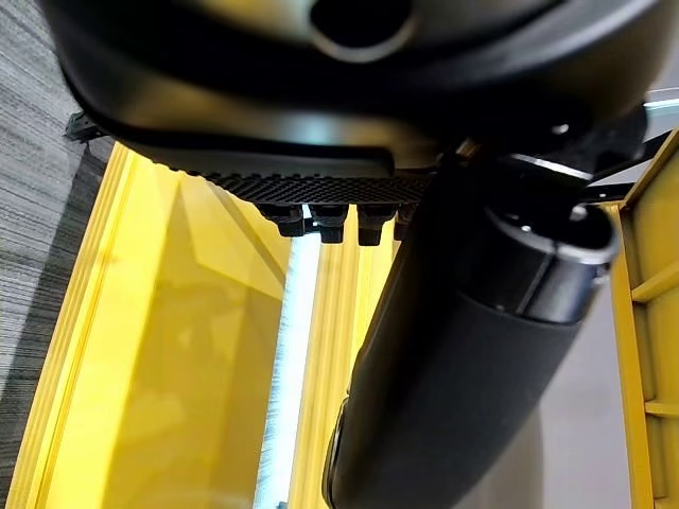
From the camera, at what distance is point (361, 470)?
8.6 cm

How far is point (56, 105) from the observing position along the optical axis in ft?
1.80

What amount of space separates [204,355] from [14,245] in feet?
1.13

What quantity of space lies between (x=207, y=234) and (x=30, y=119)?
32.5cm

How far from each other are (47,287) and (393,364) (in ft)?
2.33

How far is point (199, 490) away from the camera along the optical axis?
1.993 ft

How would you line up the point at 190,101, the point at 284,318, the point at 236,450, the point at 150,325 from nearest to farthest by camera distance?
the point at 190,101 < the point at 150,325 < the point at 236,450 < the point at 284,318

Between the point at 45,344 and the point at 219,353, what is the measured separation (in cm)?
27.4

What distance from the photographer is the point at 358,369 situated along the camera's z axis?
0.09 meters

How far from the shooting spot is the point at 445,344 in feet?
0.20

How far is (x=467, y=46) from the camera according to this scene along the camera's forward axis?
0.137ft

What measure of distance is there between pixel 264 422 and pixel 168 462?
0.889 ft

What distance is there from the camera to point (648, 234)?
54.7cm

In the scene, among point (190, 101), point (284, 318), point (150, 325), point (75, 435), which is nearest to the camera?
point (190, 101)

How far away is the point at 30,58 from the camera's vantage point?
50.8 cm

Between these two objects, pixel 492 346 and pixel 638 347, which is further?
pixel 638 347

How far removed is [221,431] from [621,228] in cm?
87.5

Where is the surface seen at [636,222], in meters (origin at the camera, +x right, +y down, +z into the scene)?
(0.507, -0.084, 0.585)

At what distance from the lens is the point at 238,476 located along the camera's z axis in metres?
0.71

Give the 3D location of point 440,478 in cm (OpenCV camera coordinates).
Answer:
(2.0, 5.1, 7.9)

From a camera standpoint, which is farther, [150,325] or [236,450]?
[236,450]

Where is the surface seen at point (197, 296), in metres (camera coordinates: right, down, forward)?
(-0.296, 0.053, 0.596)
